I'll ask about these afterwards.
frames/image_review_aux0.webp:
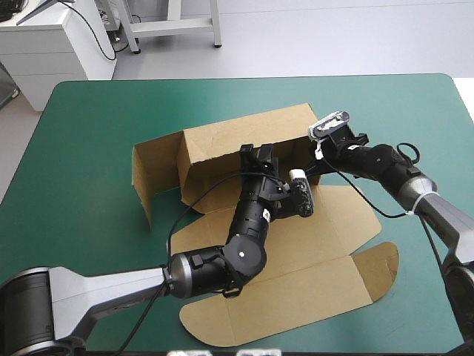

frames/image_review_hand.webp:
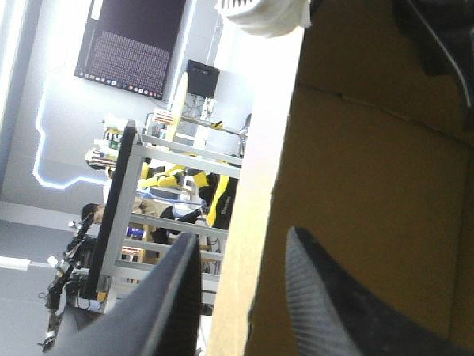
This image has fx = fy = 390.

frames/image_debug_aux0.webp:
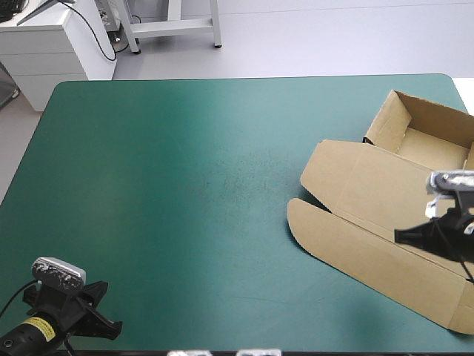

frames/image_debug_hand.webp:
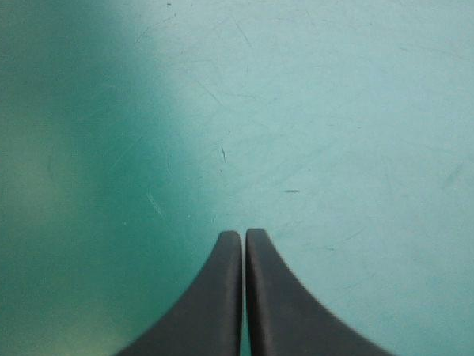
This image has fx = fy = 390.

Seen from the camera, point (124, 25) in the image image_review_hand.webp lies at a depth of 4.9 m.
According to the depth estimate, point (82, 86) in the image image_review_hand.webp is 5.0 m from the camera.
